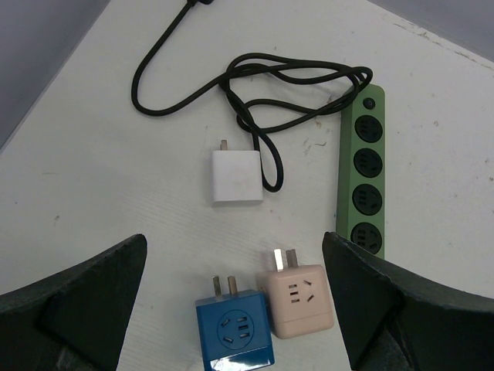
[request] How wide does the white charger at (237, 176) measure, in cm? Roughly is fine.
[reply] 5 centimeters
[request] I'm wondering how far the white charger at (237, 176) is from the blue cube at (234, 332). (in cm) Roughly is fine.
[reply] 15 centimeters
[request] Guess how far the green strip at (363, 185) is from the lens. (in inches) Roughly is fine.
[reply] 13 inches
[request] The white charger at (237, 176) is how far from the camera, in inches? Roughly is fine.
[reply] 12 inches
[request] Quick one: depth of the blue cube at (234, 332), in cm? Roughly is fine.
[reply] 25 centimeters
